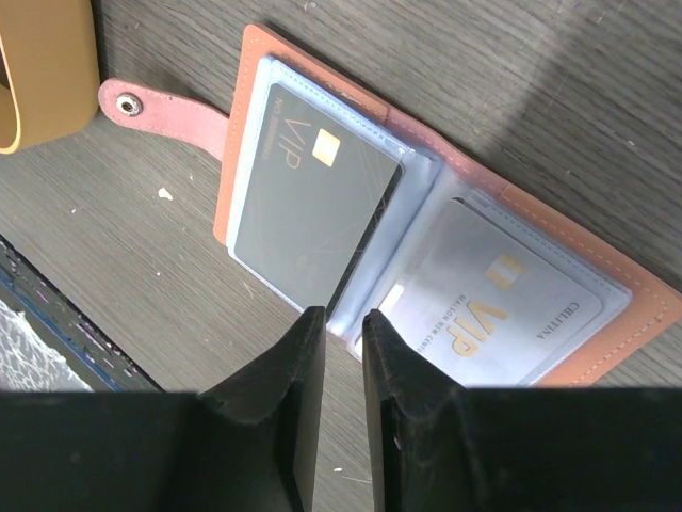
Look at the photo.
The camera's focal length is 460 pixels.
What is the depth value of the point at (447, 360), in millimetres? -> 168mm.
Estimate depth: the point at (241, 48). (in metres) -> 0.167m.
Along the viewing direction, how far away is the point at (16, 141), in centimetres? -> 19.9cm.
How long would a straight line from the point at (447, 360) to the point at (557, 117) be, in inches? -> 3.6in.
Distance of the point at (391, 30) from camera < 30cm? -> Yes.
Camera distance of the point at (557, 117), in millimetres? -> 121mm.
